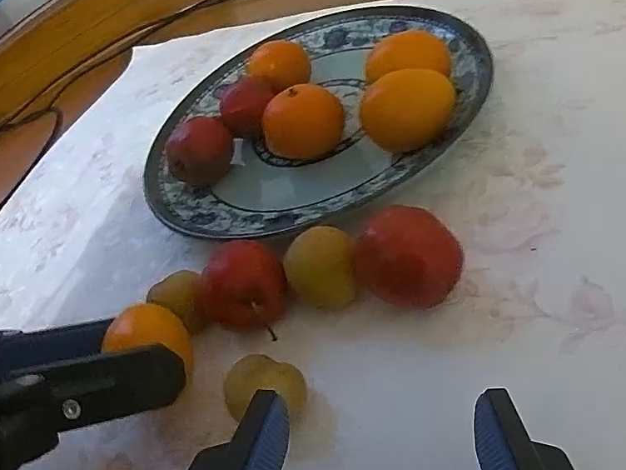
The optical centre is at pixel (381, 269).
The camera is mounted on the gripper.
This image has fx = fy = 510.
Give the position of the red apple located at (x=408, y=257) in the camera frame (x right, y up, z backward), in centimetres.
(0.8, 0.4, -14.9)

